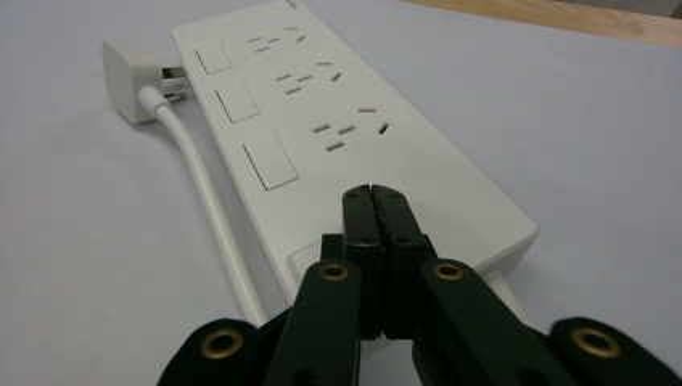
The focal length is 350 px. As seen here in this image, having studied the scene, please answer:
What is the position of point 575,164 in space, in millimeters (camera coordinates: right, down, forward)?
(112, -13, 166)

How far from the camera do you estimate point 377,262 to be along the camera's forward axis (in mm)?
77

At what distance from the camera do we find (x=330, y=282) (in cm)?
6.8

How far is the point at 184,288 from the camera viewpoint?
134mm

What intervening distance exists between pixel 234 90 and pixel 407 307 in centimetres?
13.6

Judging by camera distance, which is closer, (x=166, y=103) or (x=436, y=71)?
(x=166, y=103)

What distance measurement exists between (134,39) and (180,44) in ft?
0.28

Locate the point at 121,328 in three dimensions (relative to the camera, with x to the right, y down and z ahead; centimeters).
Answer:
(-7.9, 4.9, 12.5)

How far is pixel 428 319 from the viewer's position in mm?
68

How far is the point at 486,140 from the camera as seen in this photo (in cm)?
17.8

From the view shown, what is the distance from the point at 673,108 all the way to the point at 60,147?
33.0cm

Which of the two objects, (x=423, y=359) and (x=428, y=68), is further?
(x=428, y=68)

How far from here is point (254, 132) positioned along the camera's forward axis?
5.93 inches

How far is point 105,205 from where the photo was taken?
0.525ft

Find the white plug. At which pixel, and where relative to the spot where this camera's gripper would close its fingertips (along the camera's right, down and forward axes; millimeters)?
(127, 79), offset (-115, -63, 61)

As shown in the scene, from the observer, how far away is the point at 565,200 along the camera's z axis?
6.04 inches

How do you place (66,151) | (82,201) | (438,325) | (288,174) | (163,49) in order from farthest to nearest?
(163,49), (66,151), (82,201), (288,174), (438,325)

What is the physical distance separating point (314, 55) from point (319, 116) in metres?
0.05
